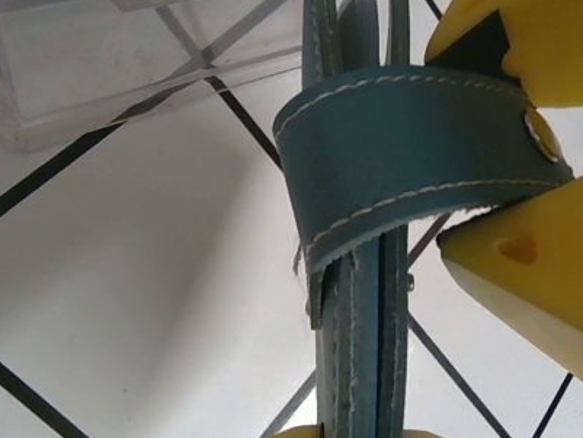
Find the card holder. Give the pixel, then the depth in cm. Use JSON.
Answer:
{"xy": [356, 336], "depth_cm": 6.7}

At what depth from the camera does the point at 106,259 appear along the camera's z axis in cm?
16.5

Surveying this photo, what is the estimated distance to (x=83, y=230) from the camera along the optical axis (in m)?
0.16

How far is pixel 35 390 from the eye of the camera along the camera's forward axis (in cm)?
15.3

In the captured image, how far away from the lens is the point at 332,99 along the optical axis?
74mm

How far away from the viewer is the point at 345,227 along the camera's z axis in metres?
0.07

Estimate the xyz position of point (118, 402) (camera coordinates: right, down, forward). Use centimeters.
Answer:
(-4.7, 5.1, 16.1)

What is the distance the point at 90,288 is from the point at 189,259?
2.8cm

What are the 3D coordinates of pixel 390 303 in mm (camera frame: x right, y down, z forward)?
(12, 10, 70)

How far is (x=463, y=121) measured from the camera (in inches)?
2.90

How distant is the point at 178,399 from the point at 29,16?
11.2 centimetres

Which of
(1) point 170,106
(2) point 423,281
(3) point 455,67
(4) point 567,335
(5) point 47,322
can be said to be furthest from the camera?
(2) point 423,281

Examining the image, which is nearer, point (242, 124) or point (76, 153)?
point (76, 153)

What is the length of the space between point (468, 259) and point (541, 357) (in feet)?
0.62

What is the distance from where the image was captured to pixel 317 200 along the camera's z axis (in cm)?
7.1

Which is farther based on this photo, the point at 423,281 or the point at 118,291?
the point at 423,281

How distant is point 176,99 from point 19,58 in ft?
0.14

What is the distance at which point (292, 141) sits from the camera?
7.6cm
